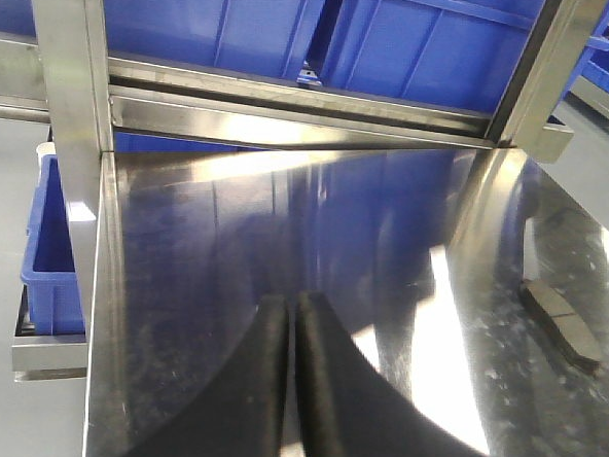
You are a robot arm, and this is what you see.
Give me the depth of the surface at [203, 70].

Around 638 millimeters.

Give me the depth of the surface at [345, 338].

Around 95 millimeters.

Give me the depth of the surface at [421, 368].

Around 444 millimeters.

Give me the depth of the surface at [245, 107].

Around 653 millimeters.

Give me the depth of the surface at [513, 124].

Around 771 millimeters.

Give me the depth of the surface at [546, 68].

Around 713 millimeters.

